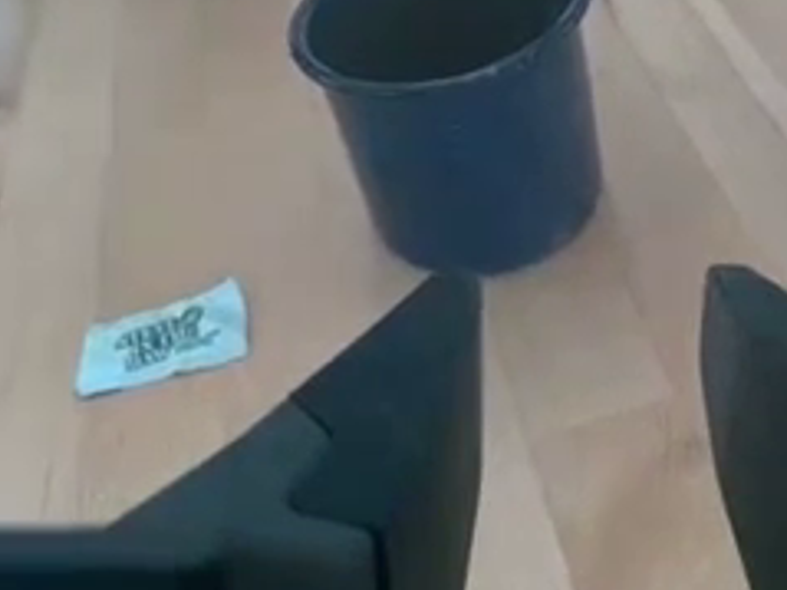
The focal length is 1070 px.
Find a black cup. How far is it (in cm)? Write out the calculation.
Position in the image: (462, 93)
Opposite edges: (329, 104), (589, 94)
Size in pixels = √((589 − 329)² + (104 − 94)²) = 260 px
Physical size ≈ 8.5 cm
Depth = focal length × physical size ÷ size in pixels = 1070 × 8.5 ÷ 260 = 35.0 cm
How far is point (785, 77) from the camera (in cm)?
43.2
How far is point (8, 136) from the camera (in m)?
0.505
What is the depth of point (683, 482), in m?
0.301
